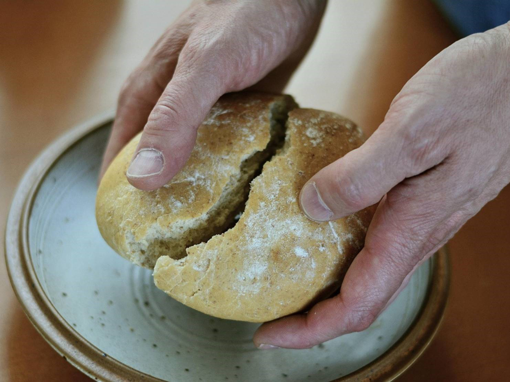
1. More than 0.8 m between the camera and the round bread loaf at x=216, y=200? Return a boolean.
False
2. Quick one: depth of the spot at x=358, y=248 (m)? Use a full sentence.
The spot at x=358, y=248 appears at a camera distance of 0.368 m.
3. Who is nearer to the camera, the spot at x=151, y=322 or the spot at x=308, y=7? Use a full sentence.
Of the spot at x=308, y=7 and the spot at x=151, y=322, the one nearer the lens is the spot at x=151, y=322.
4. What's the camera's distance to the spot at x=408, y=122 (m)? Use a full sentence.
In this image, the depth of the spot at x=408, y=122 is roughly 0.325 m.
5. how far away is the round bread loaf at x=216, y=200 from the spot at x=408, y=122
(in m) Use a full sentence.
The round bread loaf at x=216, y=200 lies at a distance from the spot at x=408, y=122 of about 0.102 m.
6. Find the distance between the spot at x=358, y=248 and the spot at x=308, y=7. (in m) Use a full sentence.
The distance separating the spot at x=358, y=248 and the spot at x=308, y=7 is roughly 0.171 m.
